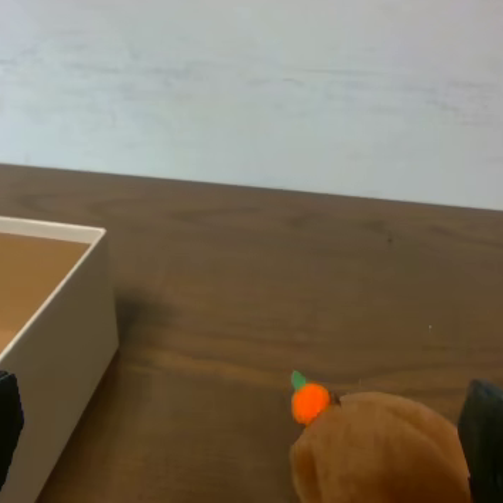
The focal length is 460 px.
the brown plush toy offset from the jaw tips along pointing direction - 2.6 in
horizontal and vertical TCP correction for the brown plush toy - 2.8 in right, 3.7 in down
